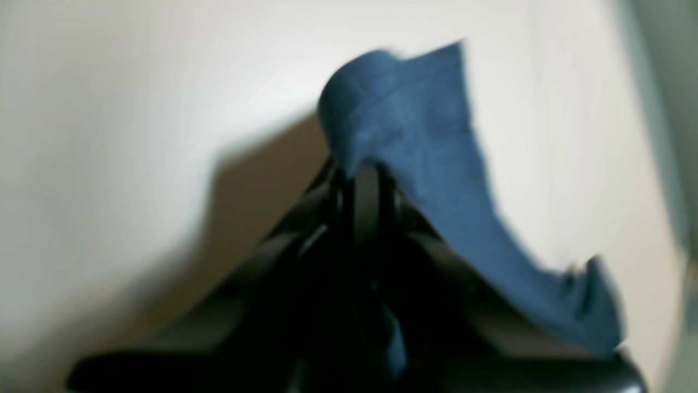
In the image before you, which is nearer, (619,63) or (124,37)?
(124,37)

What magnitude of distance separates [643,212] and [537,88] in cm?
30.3

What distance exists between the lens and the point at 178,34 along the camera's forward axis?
0.131m

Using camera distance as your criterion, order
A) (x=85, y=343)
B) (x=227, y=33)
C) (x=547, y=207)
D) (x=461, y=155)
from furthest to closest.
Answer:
(x=547, y=207)
(x=461, y=155)
(x=227, y=33)
(x=85, y=343)

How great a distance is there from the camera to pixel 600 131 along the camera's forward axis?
367mm

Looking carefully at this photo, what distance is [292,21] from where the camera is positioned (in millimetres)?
161

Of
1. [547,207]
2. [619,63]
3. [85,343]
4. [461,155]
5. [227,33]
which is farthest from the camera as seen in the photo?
[619,63]

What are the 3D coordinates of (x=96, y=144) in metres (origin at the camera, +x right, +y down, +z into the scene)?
(-0.100, -0.021, 0.113)

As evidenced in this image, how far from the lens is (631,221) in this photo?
0.397 metres

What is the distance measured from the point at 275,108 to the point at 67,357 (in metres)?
0.130

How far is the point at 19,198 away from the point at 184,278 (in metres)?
0.061

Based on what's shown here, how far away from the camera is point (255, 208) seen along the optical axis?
14.2cm

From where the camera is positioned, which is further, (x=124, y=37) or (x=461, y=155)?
(x=461, y=155)

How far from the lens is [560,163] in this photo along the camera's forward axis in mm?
308

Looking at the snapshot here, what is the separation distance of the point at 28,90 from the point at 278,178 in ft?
0.314

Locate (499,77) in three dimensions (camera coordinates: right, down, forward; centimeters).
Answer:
(12.8, -10.8, 26.3)

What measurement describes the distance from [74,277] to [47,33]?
91mm

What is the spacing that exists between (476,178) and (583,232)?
0.193m

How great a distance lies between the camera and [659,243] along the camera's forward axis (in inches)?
17.97

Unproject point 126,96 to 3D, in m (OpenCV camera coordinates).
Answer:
(-0.093, -0.042, 0.120)

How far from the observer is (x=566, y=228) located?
0.300 m

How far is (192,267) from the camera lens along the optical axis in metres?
0.126
